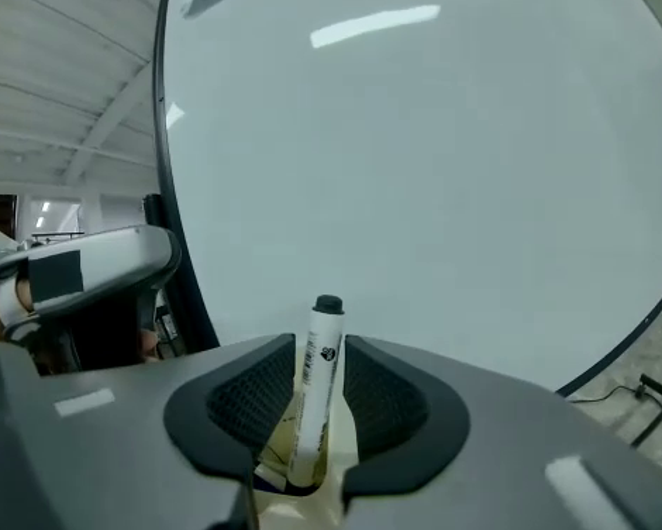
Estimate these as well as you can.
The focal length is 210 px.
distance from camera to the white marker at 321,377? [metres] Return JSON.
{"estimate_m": 0.105}
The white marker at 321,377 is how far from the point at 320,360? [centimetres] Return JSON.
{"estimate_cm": 1.0}
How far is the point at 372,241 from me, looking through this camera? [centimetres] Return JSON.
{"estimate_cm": 12.8}
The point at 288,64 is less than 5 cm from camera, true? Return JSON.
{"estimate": false}
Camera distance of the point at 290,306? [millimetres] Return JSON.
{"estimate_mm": 144}
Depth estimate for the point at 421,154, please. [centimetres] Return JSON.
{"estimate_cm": 11.5}
